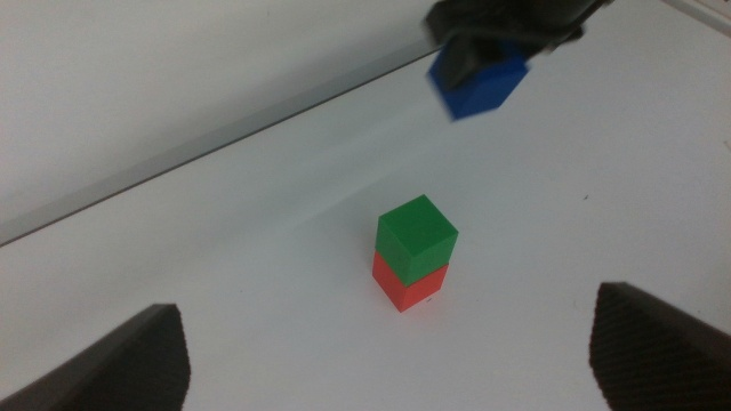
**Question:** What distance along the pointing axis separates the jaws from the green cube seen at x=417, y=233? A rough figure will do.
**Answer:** 0.29 m along the approach axis.

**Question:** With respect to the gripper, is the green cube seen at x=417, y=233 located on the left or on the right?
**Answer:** Should be right.

